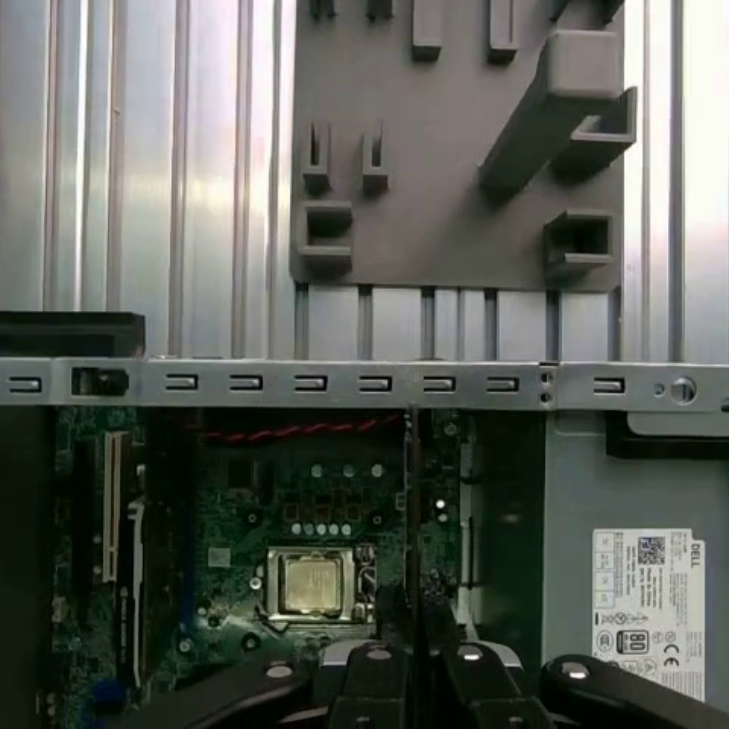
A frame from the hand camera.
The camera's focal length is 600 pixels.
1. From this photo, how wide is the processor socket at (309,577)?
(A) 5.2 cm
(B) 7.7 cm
(A)
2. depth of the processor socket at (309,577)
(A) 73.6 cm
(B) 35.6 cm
(B)
